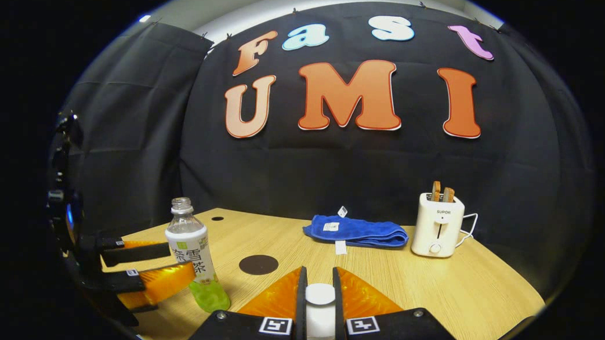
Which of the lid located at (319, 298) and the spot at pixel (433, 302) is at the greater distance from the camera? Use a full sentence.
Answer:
Of the pair the lid located at (319, 298) and the spot at pixel (433, 302), the one farther out is the spot at pixel (433, 302).
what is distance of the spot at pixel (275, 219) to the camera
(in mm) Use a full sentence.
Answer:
The spot at pixel (275, 219) has a depth from the camera of 755mm.
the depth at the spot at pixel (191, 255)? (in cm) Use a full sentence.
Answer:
The estimated depth of the spot at pixel (191, 255) from the camera is 17.5cm.
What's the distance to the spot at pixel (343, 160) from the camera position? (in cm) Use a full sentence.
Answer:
The spot at pixel (343, 160) has a depth from the camera of 64.4cm.
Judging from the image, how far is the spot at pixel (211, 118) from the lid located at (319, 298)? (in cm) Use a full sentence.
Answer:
The 3D distance between the spot at pixel (211, 118) and the lid located at (319, 298) comes to 105.8cm.
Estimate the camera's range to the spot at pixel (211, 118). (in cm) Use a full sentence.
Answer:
The z-distance from the camera to the spot at pixel (211, 118) is 90.9cm.
